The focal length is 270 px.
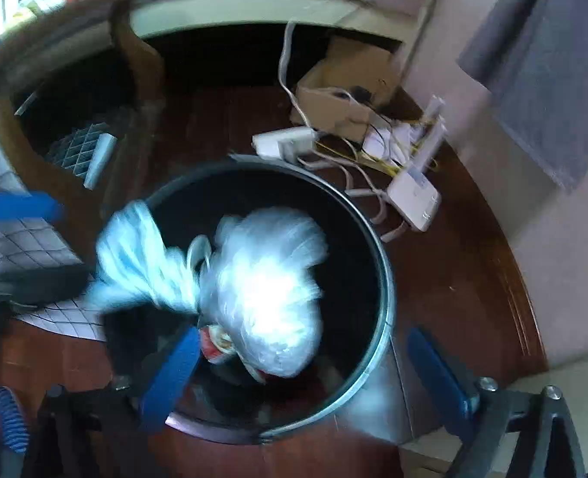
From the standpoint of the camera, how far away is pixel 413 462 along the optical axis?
25.7 centimetres

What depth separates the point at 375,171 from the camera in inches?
23.35

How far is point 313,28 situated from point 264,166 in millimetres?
707

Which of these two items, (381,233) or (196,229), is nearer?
(196,229)

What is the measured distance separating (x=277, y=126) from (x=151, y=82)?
35.6 cm

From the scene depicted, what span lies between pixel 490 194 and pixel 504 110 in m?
0.295

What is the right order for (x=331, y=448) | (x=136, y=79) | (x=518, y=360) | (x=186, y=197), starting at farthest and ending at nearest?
(x=136, y=79)
(x=518, y=360)
(x=331, y=448)
(x=186, y=197)

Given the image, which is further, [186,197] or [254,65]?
[254,65]

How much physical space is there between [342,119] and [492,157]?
14.96 inches

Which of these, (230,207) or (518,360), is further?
(518,360)

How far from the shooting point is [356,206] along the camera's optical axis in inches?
8.95

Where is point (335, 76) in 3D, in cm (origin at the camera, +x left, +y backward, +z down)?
(-12.8, -72.7, -52.0)

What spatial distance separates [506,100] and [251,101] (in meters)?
0.669

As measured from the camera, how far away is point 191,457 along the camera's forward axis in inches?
10.96

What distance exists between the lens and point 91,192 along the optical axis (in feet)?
1.299

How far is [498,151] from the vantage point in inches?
17.61

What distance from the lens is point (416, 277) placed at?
470 millimetres

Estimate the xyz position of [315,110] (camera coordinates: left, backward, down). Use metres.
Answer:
(-0.052, -0.601, -0.318)

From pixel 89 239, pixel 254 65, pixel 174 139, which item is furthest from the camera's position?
pixel 254 65

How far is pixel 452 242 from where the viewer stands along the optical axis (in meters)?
0.522

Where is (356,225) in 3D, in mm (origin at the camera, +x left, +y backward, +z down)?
(-54, -225, -12)

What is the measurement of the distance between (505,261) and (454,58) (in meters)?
0.542

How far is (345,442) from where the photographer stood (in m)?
0.313
